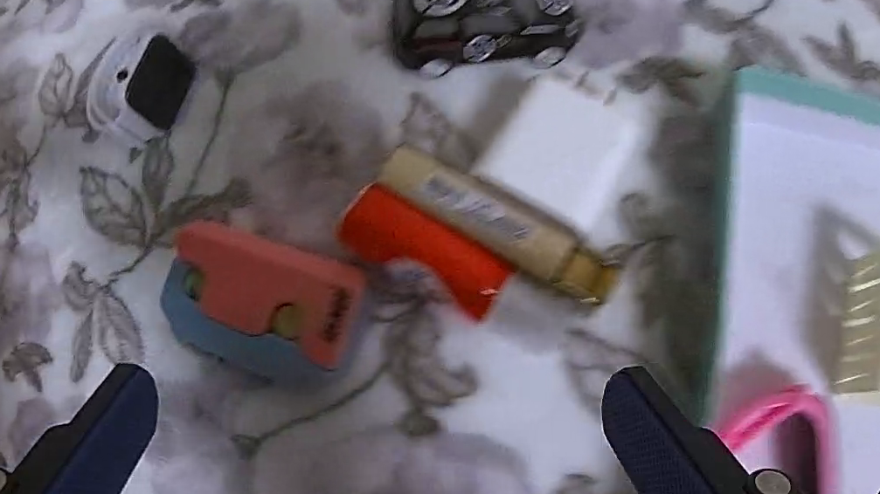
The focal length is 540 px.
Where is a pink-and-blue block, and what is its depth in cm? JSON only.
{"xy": [270, 304], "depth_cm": 16.4}
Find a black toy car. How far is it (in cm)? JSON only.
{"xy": [488, 22], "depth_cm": 17.9}
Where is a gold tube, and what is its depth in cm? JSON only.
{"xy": [497, 225], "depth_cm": 15.6}
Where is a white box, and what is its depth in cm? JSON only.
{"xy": [566, 140], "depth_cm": 15.5}
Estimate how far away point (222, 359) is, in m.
0.181
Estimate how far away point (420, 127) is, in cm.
19.4
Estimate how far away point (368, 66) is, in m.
0.209
